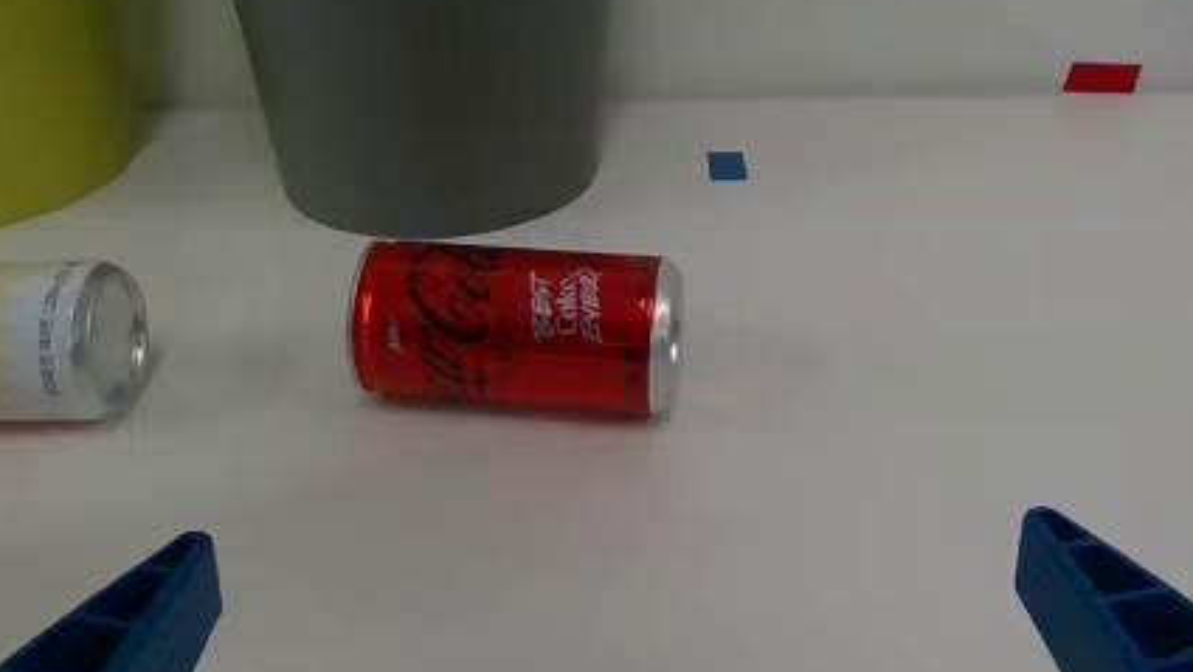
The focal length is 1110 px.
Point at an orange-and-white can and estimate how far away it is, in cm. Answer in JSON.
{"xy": [43, 341], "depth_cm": 34.4}
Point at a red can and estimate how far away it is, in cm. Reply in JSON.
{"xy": [516, 330], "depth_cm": 35.1}
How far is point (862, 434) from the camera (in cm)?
36.6
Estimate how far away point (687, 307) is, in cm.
44.3
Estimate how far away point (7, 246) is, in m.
0.493
